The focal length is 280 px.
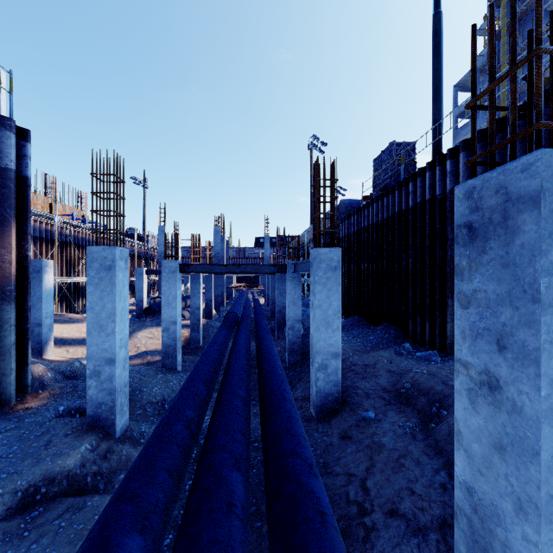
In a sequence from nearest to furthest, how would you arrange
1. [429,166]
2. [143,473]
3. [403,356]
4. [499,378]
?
[499,378]
[143,473]
[403,356]
[429,166]

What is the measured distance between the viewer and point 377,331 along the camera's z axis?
38.3ft

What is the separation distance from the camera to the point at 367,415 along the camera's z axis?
5.66 metres

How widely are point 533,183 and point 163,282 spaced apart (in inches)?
438

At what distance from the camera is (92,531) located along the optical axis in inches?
95.0

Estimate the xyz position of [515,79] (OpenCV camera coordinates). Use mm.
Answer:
(1416, -1165, 1639)

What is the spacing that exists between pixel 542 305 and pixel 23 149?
10.4 m

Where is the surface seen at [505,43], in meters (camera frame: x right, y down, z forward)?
(24.89, -25.36, 30.11)

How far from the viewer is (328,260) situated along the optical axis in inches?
253

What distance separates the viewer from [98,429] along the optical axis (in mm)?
5855

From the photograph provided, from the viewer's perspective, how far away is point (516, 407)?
5.09 ft

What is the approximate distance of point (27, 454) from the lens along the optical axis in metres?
5.00

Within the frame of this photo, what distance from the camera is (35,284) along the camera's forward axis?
10.5 meters

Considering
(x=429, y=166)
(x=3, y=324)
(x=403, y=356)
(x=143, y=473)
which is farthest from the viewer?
(x=429, y=166)

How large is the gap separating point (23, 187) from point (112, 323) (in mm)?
4622

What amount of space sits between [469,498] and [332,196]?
18.7 ft

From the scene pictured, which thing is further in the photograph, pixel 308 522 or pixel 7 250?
pixel 7 250

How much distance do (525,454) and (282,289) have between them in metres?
14.9

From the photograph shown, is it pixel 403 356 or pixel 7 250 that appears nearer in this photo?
pixel 7 250

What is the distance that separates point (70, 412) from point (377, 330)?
10731 millimetres

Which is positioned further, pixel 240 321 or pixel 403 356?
pixel 240 321

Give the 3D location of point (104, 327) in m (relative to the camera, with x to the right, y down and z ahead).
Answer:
(-3.73, 1.09, 5.98)

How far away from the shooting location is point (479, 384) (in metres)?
1.80
